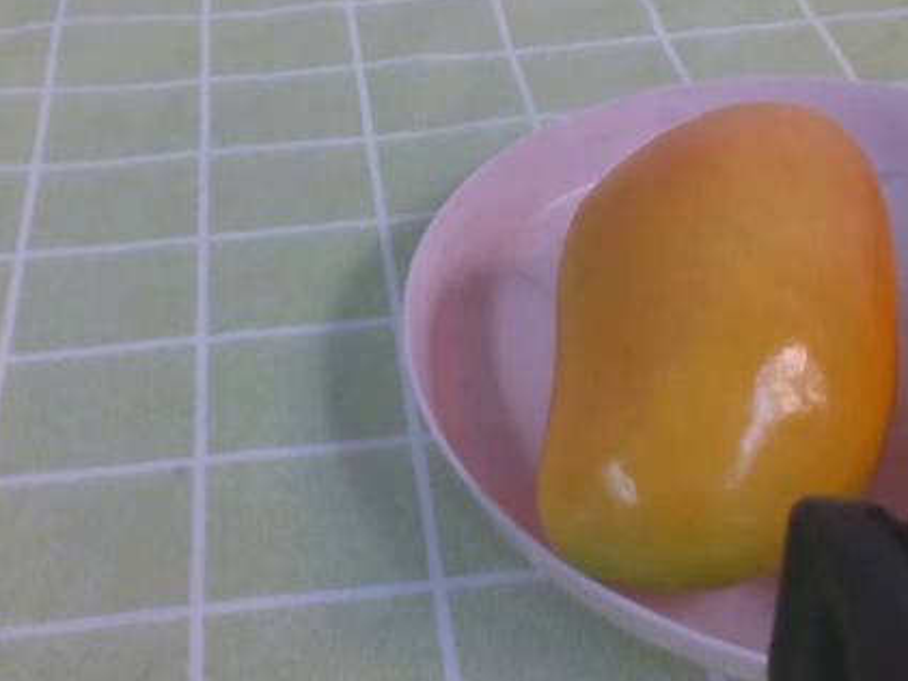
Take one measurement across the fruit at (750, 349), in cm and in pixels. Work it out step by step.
Real size ≈ 6.3 cm
Edges: (558, 329), (897, 365)
Size in the image = √((897 - 558)² + (365 - 329)²) = 341 px
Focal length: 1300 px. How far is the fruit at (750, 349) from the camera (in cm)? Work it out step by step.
Distance from the camera = focal length · real size / size in the image = 1300 · 6.3 / 341 = 24.0 cm
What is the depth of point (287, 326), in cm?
32.3
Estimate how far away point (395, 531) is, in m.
0.274
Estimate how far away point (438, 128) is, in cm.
38.3
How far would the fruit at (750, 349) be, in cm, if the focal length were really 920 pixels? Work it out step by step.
Distance from the camera = focal length · real size / size in the image = 920 · 6.3 / 341 = 17.0 cm
